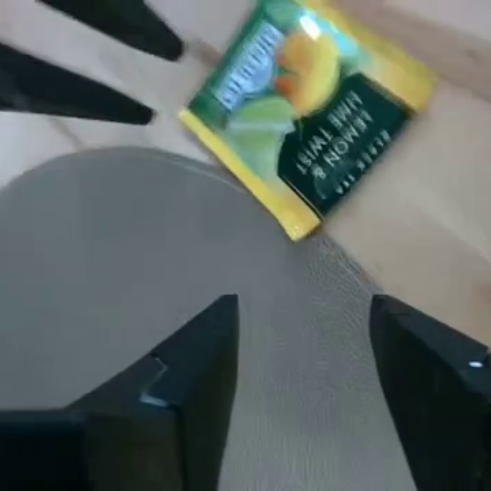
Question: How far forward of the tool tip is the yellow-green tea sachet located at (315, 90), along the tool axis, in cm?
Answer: That'd be 6.7 centimetres.

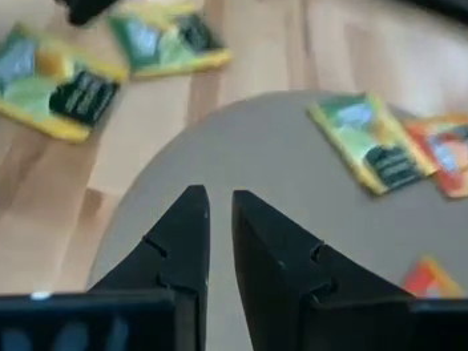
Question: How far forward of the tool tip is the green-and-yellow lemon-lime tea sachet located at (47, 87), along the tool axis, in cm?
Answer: That'd be 14.3 centimetres.

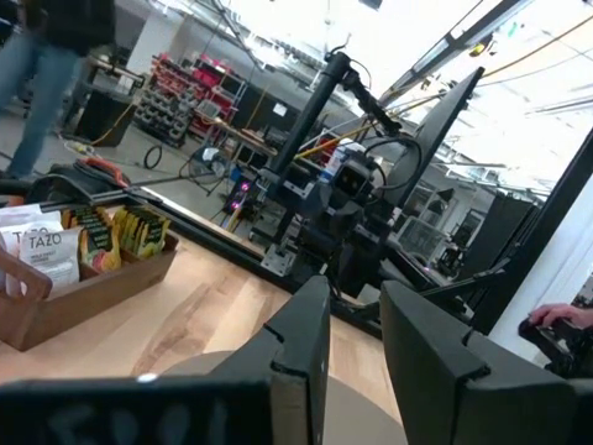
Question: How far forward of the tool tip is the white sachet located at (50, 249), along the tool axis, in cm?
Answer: That'd be 24.0 centimetres.

